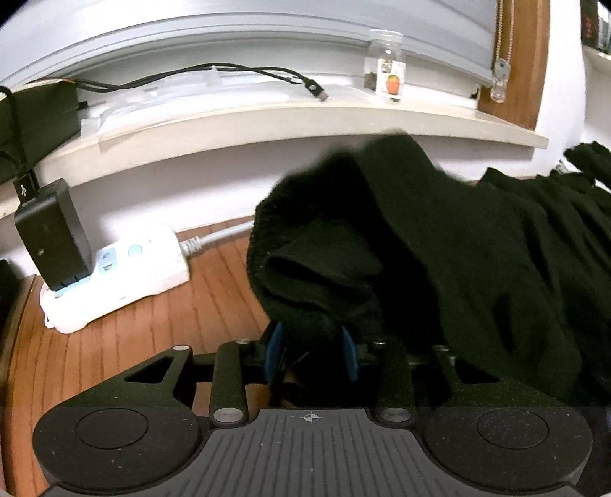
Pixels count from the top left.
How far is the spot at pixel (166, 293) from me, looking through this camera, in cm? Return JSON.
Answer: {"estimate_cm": 19.4}
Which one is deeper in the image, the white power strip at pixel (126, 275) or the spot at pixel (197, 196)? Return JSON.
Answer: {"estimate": "spot at pixel (197, 196)"}
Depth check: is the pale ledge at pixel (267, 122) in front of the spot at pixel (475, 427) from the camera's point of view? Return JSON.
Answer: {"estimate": false}
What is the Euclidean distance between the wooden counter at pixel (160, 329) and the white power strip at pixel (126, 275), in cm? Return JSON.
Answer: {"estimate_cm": 4.5}
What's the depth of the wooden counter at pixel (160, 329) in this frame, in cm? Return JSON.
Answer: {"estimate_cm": 16.9}
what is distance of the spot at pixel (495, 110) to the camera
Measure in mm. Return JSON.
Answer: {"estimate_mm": 422}
